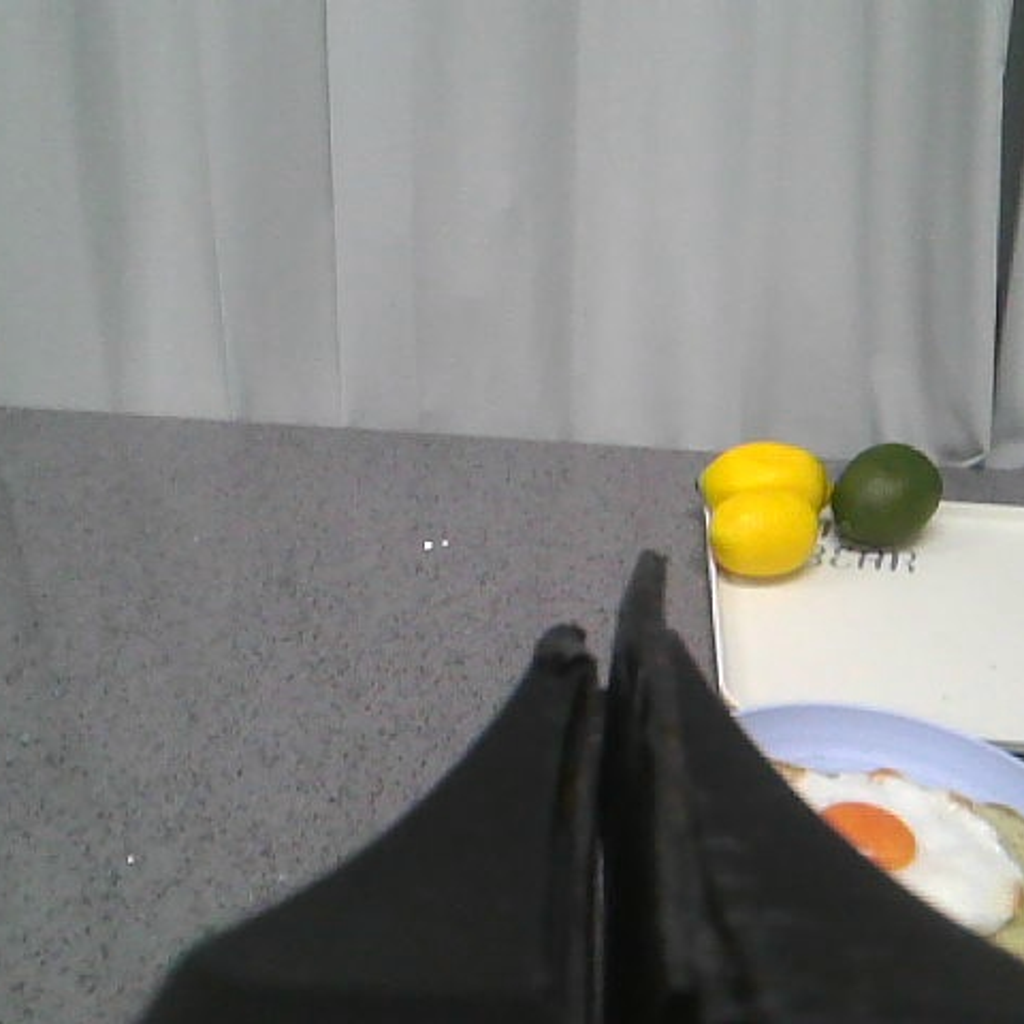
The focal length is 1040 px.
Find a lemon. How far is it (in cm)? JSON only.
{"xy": [764, 532], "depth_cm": 64.7}
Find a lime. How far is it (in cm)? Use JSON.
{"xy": [888, 491], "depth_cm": 68.9}
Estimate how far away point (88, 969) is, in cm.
39.8
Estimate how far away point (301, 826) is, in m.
0.469
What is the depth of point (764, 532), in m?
0.647
